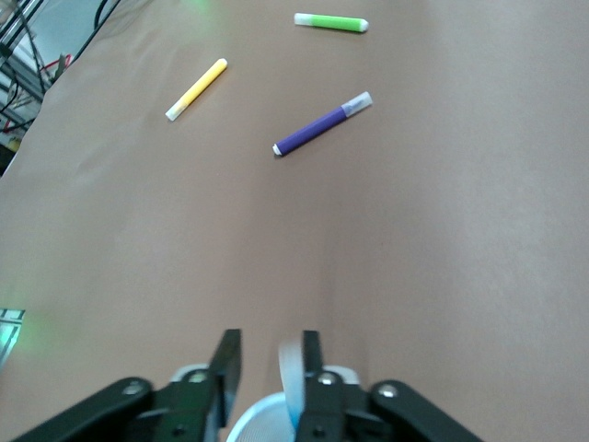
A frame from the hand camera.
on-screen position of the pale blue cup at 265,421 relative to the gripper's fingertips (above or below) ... below
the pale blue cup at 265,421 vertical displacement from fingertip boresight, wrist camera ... 0.077 meters down
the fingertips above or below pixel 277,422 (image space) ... above
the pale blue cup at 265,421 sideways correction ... 0.009 meters to the left
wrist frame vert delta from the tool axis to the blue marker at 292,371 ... 0.085 meters down
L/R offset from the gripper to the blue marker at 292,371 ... 0.008 meters to the right
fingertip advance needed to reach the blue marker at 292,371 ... 0.134 meters
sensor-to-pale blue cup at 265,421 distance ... 0.231 meters
